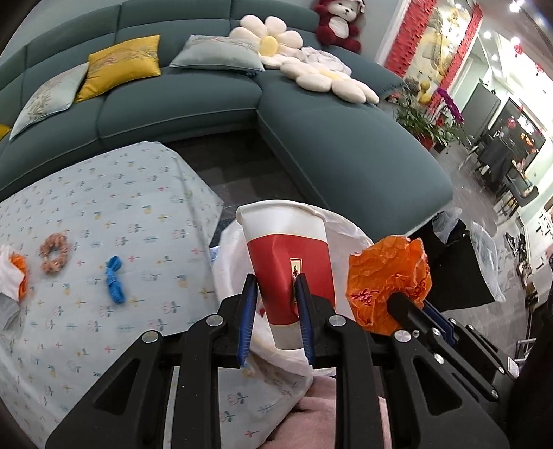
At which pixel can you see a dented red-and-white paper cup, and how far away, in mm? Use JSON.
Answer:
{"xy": [287, 255], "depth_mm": 117}

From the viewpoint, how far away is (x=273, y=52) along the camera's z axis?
104.2cm

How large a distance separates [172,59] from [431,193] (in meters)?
1.408

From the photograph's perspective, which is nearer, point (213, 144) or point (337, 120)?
point (337, 120)

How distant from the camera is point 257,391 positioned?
196mm

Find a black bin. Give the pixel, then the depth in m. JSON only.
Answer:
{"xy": [457, 272], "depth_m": 0.619}

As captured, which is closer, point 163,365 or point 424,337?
point 163,365

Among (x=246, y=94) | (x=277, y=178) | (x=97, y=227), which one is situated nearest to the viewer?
(x=97, y=227)

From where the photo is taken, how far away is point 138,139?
2.204 feet

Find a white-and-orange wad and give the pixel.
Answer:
(8, 272)

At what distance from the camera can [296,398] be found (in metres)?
0.226

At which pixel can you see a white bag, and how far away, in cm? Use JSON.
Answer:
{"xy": [345, 230], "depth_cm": 34.6}

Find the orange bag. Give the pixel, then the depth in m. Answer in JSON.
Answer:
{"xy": [387, 280], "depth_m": 0.139}

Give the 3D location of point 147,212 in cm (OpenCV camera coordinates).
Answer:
(-20.4, -1.8, 29.9)

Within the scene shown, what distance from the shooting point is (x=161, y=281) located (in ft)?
0.810

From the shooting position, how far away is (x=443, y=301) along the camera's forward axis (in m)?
0.690

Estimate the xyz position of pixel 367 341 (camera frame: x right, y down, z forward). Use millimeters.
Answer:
(32, 41, 63)

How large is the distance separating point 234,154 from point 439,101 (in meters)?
2.369

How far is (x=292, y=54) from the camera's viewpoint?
108.2 centimetres

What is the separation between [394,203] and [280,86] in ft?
2.268

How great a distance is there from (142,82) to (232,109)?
43.5cm

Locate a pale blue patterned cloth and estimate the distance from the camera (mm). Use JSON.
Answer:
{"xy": [98, 213], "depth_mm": 273}

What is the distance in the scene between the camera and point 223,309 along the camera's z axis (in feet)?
0.288
